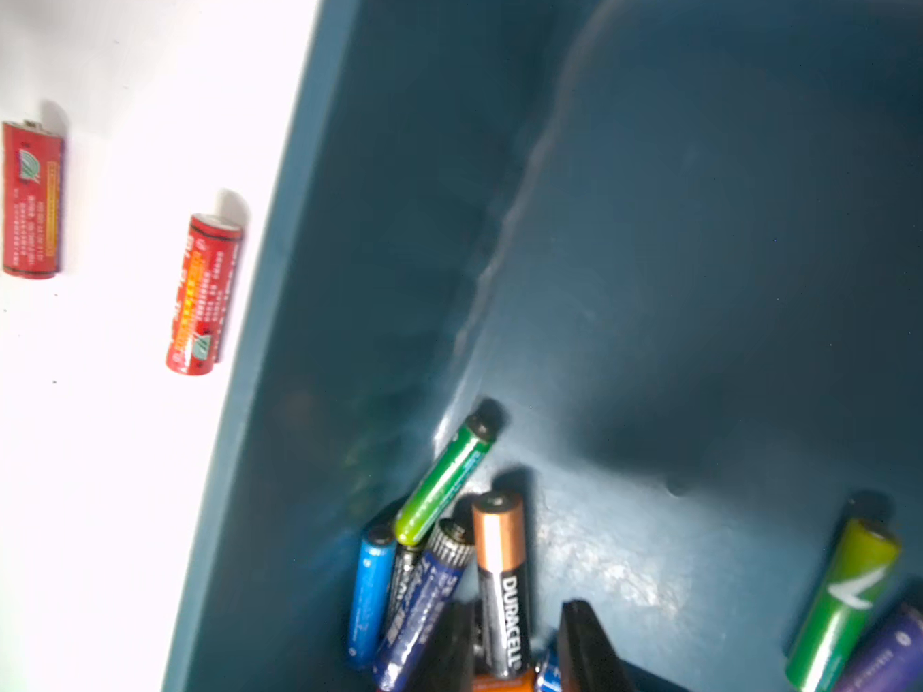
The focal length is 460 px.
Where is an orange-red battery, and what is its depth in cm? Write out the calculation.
Pixel: (215, 236)
Edges: (186, 373), (218, 217)
Size in pixels = √((218 − 186)² + (373 − 217)²) = 159 px
Real size ≈ 5.0 cm
Depth = focal length × real size ÷ size in pixels = 460 × 5.0 ÷ 159 = 14.5 cm
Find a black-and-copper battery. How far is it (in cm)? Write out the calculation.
Pixel: (497, 508)
Edges: (497, 491), (510, 678)
Size in pixels = √((510 − 497)² + (678 − 491)²) = 187 px
Real size ≈ 5.1 cm
Depth = focal length × real size ÷ size in pixels = 460 × 5.1 ÷ 187 = 12.5 cm
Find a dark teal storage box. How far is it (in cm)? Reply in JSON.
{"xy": [746, 212], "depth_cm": 10.5}
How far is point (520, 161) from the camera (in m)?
0.11
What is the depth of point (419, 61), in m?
0.07
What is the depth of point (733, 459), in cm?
11.6
